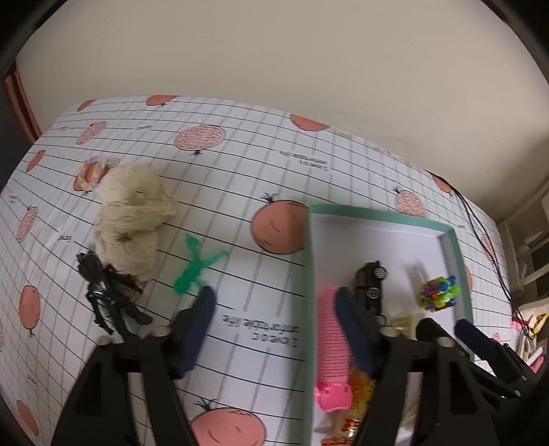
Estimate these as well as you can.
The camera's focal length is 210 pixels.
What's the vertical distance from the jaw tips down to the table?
6 centimeters
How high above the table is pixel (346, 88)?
6 centimeters
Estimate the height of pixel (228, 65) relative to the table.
6 centimeters
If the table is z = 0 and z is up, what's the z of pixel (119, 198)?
4 centimeters
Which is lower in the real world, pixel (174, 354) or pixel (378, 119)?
pixel (378, 119)
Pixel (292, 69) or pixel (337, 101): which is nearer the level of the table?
pixel (337, 101)
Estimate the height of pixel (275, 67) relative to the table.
7 centimeters
